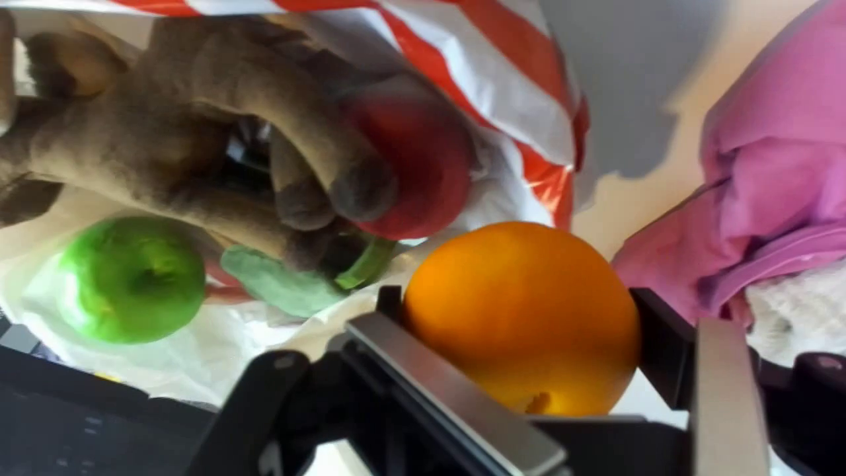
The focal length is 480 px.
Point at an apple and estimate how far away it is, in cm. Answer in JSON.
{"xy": [135, 281], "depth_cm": 27.9}
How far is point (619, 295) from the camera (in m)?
0.14
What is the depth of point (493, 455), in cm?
7.4
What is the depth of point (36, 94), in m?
0.21
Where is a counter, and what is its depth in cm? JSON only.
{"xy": [634, 93], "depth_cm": 25.0}
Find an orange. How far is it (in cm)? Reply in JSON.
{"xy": [522, 298], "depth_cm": 12.9}
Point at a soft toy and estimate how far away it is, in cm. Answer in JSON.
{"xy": [153, 133], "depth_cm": 20.4}
